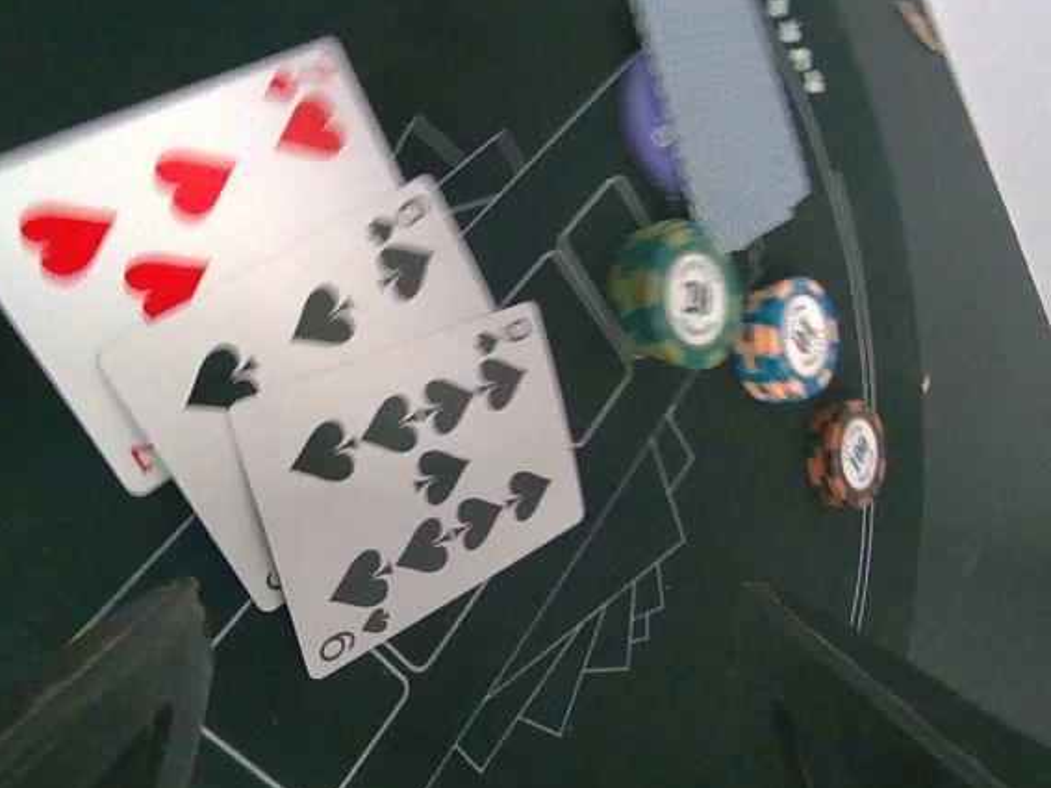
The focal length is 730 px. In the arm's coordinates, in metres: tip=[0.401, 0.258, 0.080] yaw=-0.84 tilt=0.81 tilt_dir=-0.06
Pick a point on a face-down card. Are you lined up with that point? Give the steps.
Face-down card: pixel (716, 101)
Where the gripper would land if lowered vertically: (281, 555)
Error right in the picture ≈ 0.143 m
Error up in the picture ≈ 0.132 m
Picture right, in the arm's axes = (cos(yaw), sin(yaw)) = (cos(-0.84), sin(-0.84)) = (0.667, -0.745)
Picture up, in the arm's axes = (-sin(yaw), cos(yaw)) = (0.745, 0.667)
Move = error right * picture right + error up * picture up = 0.143 * (0.667, -0.745) + 0.132 * (0.745, 0.667) = (0.194, -0.018) m
Goal = tip + move = (0.401, 0.258) + (0.194, -0.018) = (0.595, 0.240) m
Length of the move = sqrt(0.194^2 + (-0.018)^2) = 0.195 m
Lined up (within 0.02 m)? 0.195 >= 0.02, so no
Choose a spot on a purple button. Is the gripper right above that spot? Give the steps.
Purple button: pixel (645, 125)
Where the gripper would land if lowered vertically: (281, 555)
Error right in the picture ≈ 0.108 m
Error up in the picture ≈ 0.116 m
Picture right, in the arm's axes = (cos(yaw), sin(yaw)) = (cos(-0.84), sin(-0.84)) = (0.667, -0.745)
Picture up, in the arm's axes = (-sin(yaw), cos(yaw)) = (0.745, 0.667)
Move = error right * picture right + error up * picture up = 0.108 * (0.667, -0.745) + 0.116 * (0.745, 0.667) = (0.158, -0.003) m
Goal = tip + move = (0.401, 0.258) + (0.158, -0.003) = (0.559, 0.255) m
Length of the move = sqrt(0.158^2 + (-0.003)^2) = 0.158 m
Lined up (within 0.02 m)? 0.158 >= 0.02, so no
